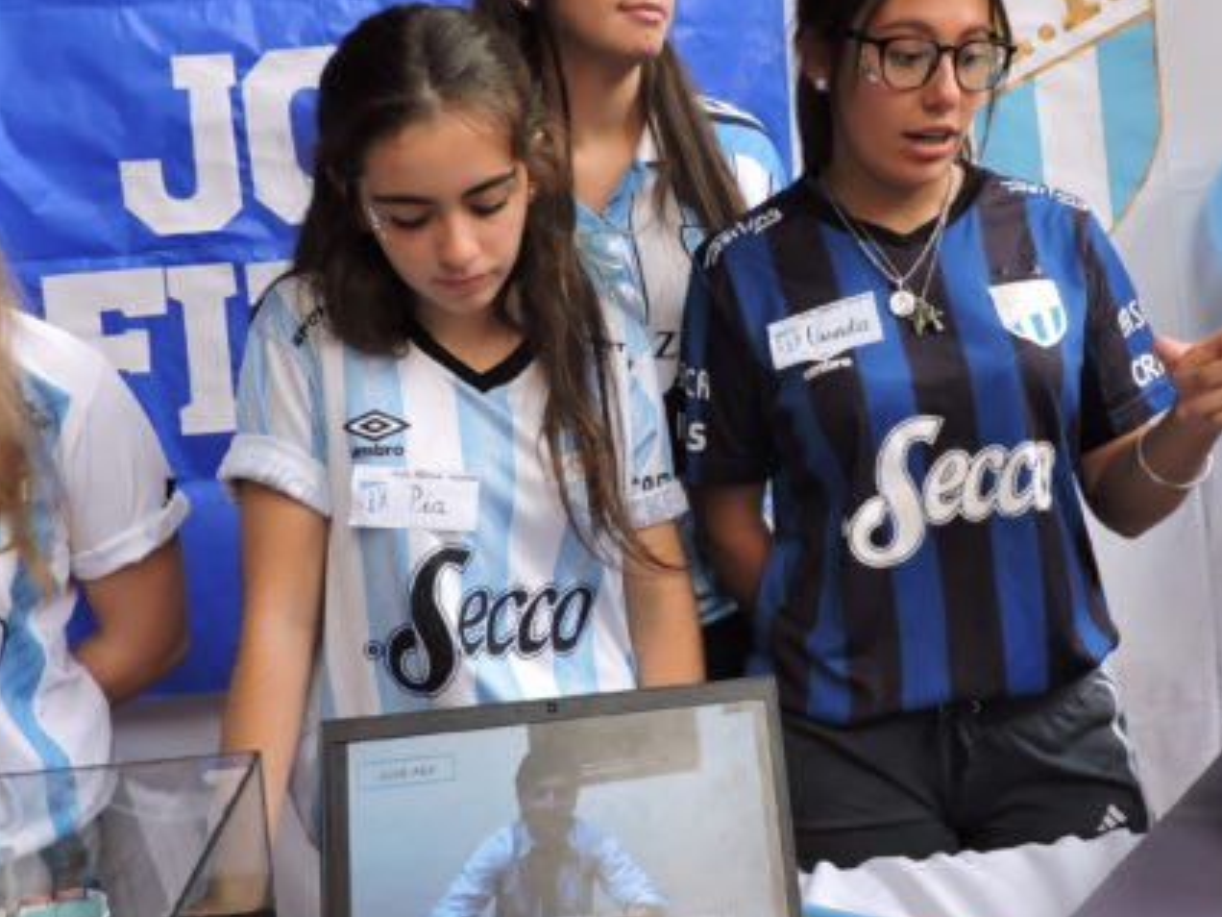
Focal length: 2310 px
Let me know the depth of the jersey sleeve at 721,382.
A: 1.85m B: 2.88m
A

